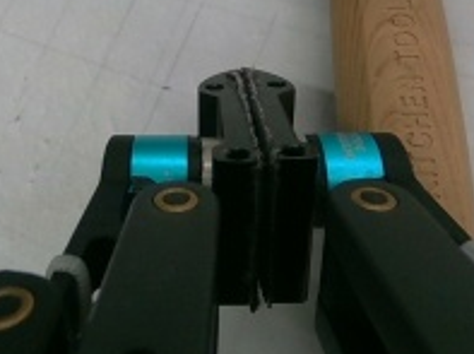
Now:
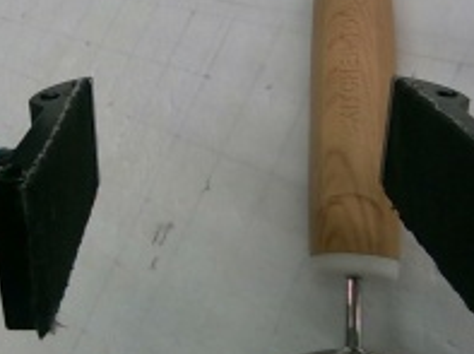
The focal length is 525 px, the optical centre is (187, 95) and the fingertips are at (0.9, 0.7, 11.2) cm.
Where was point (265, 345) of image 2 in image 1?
out of view
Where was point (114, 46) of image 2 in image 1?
[19, 31]
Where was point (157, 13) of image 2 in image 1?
out of view
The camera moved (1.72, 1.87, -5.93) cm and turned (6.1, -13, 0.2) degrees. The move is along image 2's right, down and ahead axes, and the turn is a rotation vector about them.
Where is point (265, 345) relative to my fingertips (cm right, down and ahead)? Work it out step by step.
Same point in image 1: out of view, so can't triangulate
Depth by eye ≈ 14.1 cm
Right of the camera = (x − centre x) × depth / focal length = (265 − 187) × 14.1 / 525 = 2.1 cm
Down from the camera = (y − centre y) × depth / focal length = (345 − 95) × 14.1 / 525 = 6.7 cm
Offset = (right, down, depth) − fingertips = (2.1, 6.7, 14.1) − (0.9, 0.7, 11.2) = (1.2, 6.0, 2.9) cm
Between the fingers? no
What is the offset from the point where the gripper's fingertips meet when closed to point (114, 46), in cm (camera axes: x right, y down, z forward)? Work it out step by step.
Same point in image 1: (19, 31)
Lens distortion: small
With the camera's turn undone = (19, 31) rotated by (-6.1, 13, -0.2) degrees = (144, 89)
Shift in y = 89 − 46 = 43 px
Pixels from centre = 89 − 95 = -6 px
Depth = (focal length × move down − pixels from centre × move ahead) / shift = (525 × 1.87 − (-6) × (-5.93)) / 43 = (981.75 − 35.58) / 43 = 946.17 / 43 = 22.0 cm
Right of the camera = (x − centre x) × depth / focal length = (114 − 187) × 22.0 / 525 = -3.1 cm
Down from the camera = (y − centre y) × depth / focal length = (46 − 95) × 22.0 / 525 = -2.1 cm
Offset = (right, down, depth) − fingertips = (-3.1, -2.1, 22.0) − (0.9, 0.7, 11.2) = (-4.0, -2.8, 10.8) cm
Between the fingers? no
